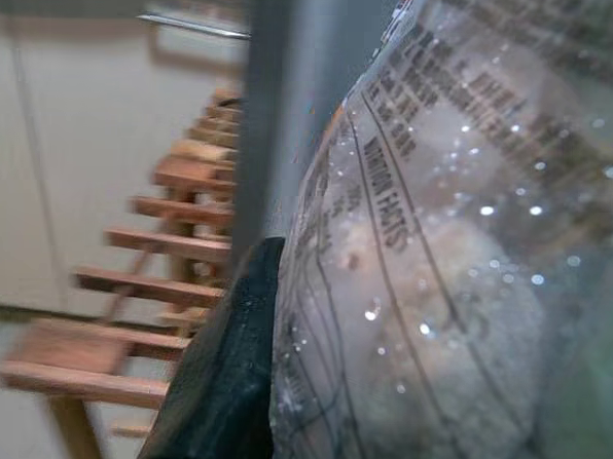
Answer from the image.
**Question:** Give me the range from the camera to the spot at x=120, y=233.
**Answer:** about 0.309 metres

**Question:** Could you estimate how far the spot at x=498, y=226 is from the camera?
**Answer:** about 0.057 metres

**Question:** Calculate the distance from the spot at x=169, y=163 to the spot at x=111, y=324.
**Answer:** about 0.203 metres

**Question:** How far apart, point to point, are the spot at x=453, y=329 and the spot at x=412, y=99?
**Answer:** about 0.036 metres

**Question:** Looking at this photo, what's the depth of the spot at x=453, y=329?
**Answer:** about 0.056 metres

